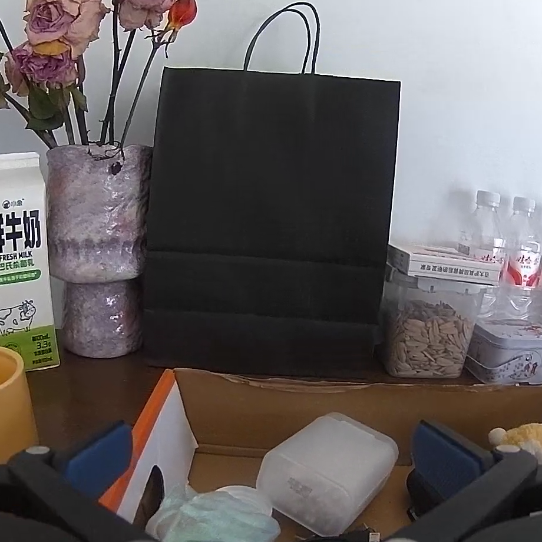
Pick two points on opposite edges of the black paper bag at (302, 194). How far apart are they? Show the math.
True size ≈ 24.9 cm
Opposite edges: (151, 182), (391, 202)
Size in pixels = √((391 − 151)² + (202 − 182)²) = 241 px
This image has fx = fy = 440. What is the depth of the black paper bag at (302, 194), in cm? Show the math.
Depth = focal length × true size / size in pixels = 440 × 24.9 / 241 = 45.5 cm
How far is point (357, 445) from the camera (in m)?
0.274
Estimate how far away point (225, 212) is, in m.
0.442
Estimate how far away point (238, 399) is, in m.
0.316
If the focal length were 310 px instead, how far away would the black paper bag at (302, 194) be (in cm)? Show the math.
Depth = focal length × true size / size in pixels = 310 × 24.9 / 241 = 32.0 cm
